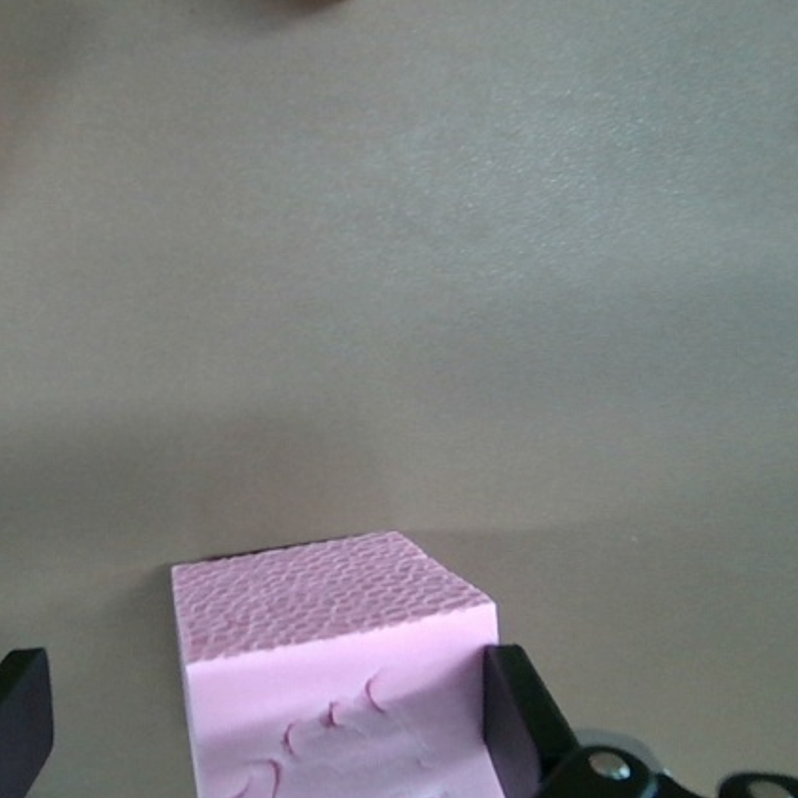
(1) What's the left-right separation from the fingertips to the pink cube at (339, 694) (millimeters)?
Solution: Right 15 mm.
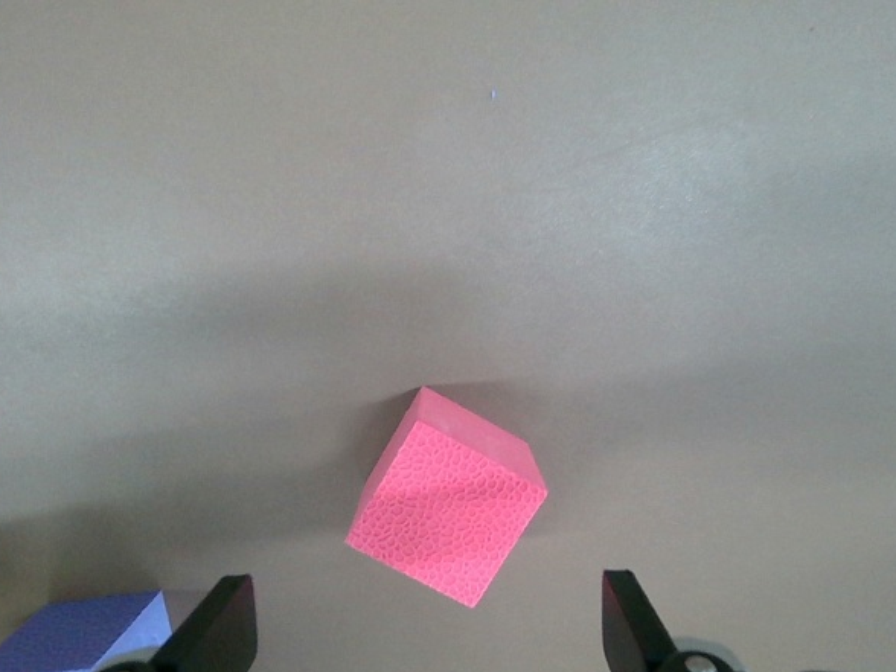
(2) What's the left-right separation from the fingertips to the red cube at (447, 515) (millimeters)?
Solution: Right 3 mm.
